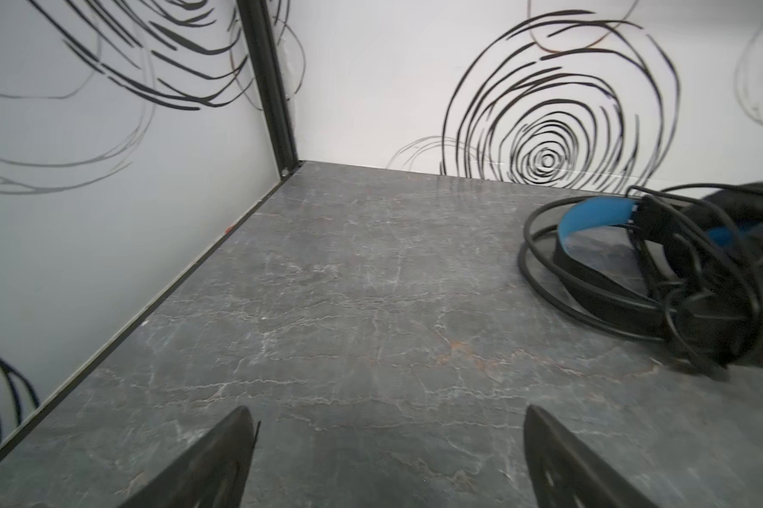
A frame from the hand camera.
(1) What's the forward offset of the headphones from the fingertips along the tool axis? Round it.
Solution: About 3 inches along the axis.
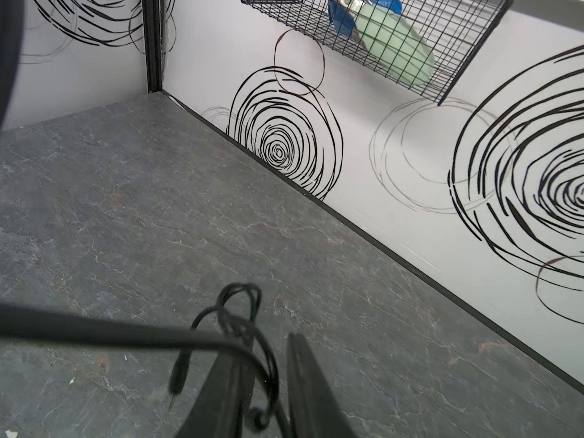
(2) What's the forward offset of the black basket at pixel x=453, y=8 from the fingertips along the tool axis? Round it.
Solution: About 13 inches along the axis.
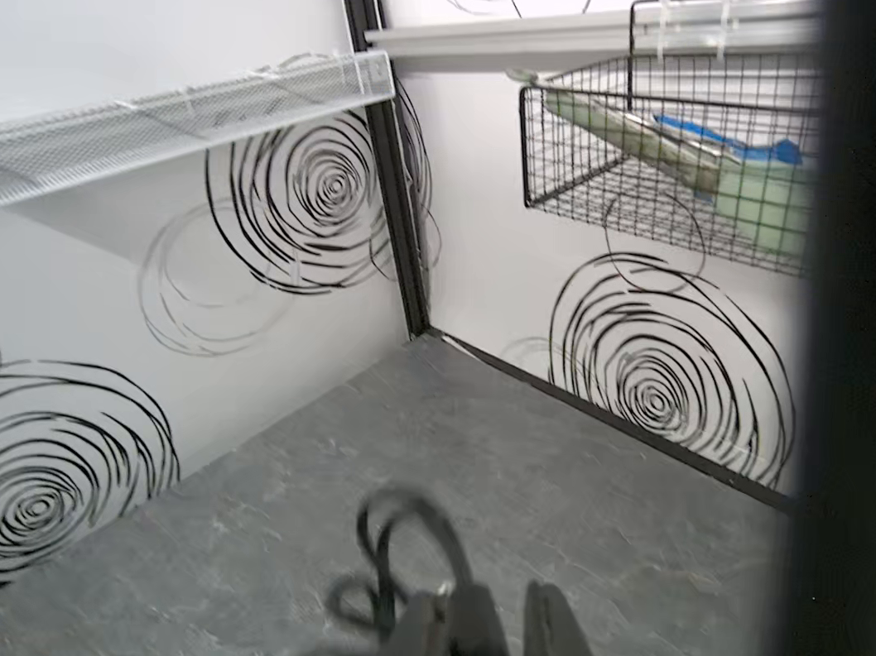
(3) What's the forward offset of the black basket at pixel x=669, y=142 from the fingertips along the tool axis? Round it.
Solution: About 11 inches along the axis.
